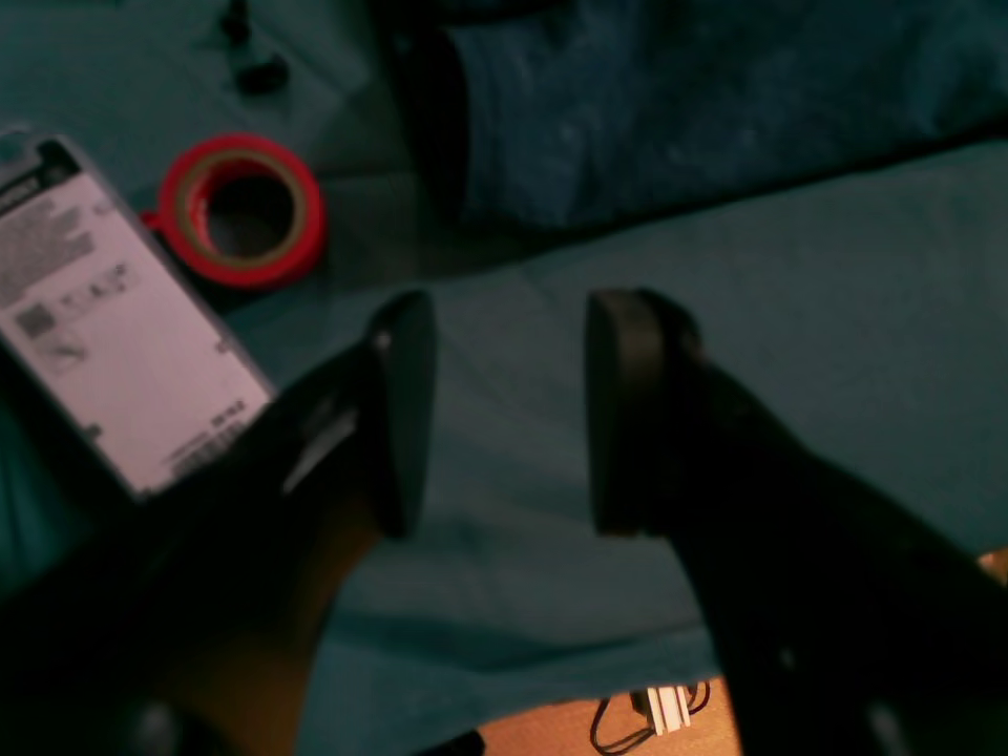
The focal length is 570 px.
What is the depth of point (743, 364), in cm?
21.2
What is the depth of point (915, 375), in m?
0.222
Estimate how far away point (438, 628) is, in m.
0.190
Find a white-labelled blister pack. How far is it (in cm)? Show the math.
Location: (95, 313)
Endpoints: (19, 361), (158, 247)
Span in the image = √((158 − 19)² + (361 − 247)²) = 180 px
Physical span ≈ 4.8 cm
Depth = focal length × physical span / span in the image = 570 × 4.8 / 180 = 15.2 cm
